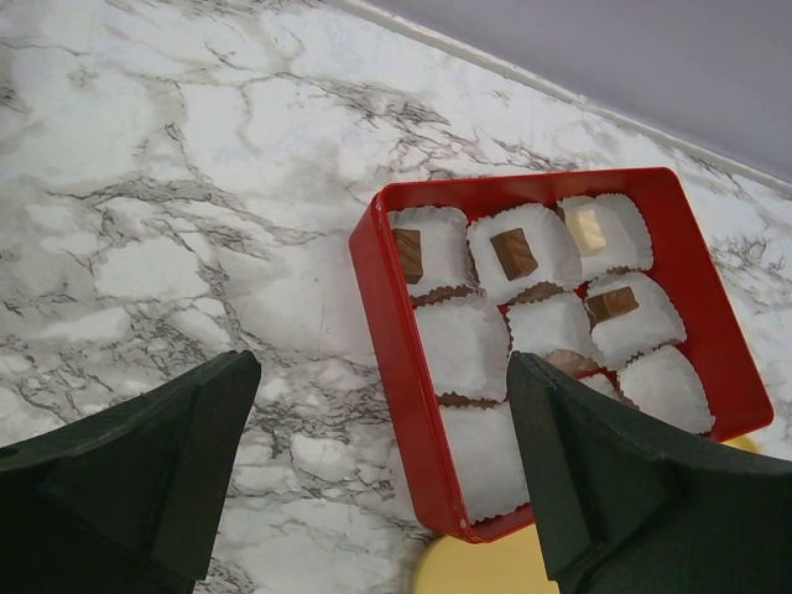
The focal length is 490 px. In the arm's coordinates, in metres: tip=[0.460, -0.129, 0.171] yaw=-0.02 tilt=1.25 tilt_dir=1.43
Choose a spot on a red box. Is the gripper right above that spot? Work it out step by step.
Red box: pixel (715, 349)
Going straight down, the gripper lands at: (298, 420)
Offset right in the image ≈ 0.296 m
Offset up in the image ≈ 0.056 m
Image right, in the arm's axes = (cos(yaw), sin(yaw)) = (cos(-0.02), sin(-0.02)) = (1.000, -0.020)
Image up, in the arm's axes = (-sin(yaw), cos(yaw)) = (0.020, 1.000)
Move = offset right × image right + offset up × image up = 0.296 × (1.000, -0.020) + 0.056 × (0.020, 1.000) = (0.297, 0.050) m
Goal = tip + move = (0.460, -0.129) + (0.297, 0.050) = (0.757, -0.079) m
Distance to move = √(0.297² + 0.050²) = 0.301 m
Lined up (within 0.02 m)? 0.301 ≥ 0.02, so no
